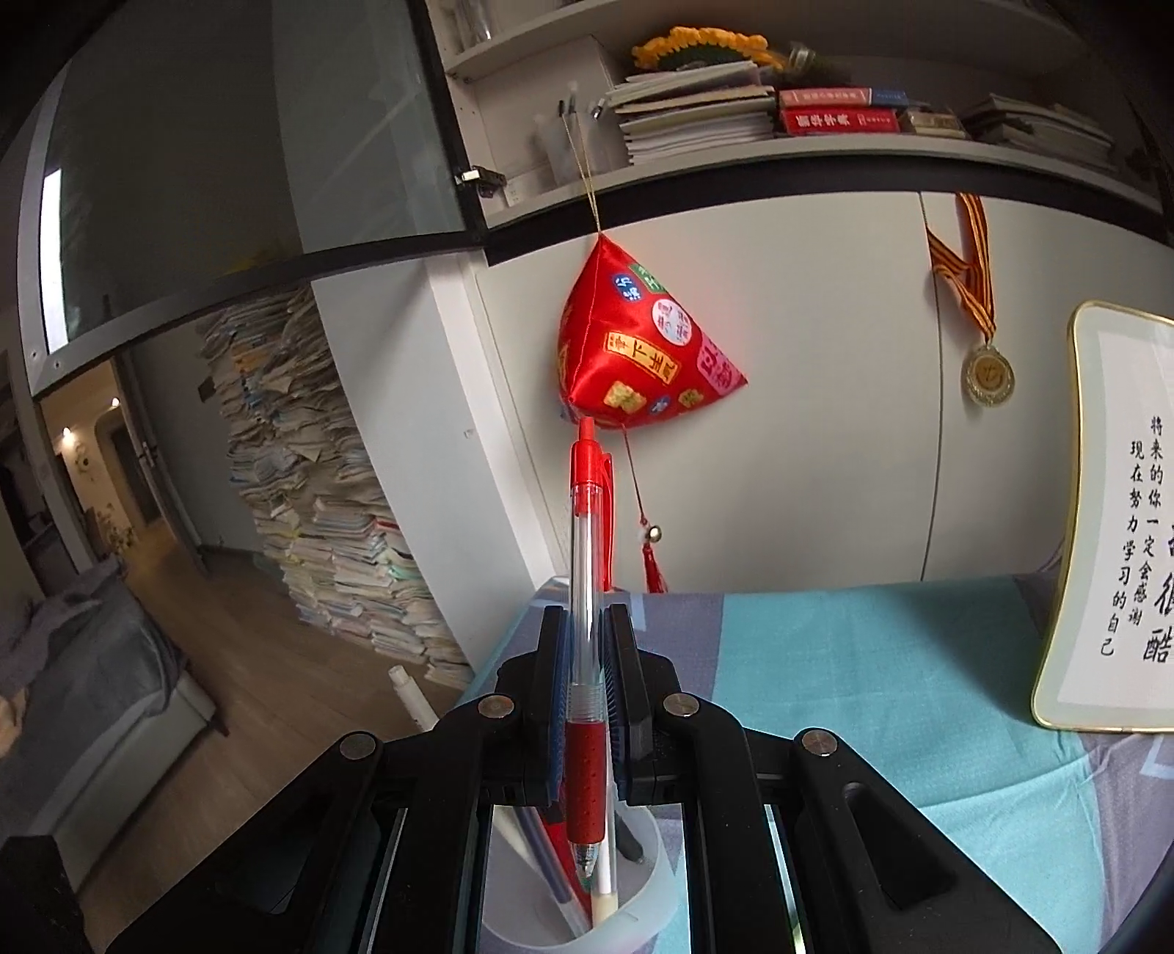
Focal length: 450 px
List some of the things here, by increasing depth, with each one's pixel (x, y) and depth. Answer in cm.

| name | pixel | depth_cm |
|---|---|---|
| red hanging sachet | [629, 355] | 35.5 |
| translucent plastic pen holder | [555, 139] | 41.5 |
| white paper stack | [298, 457] | 92.4 |

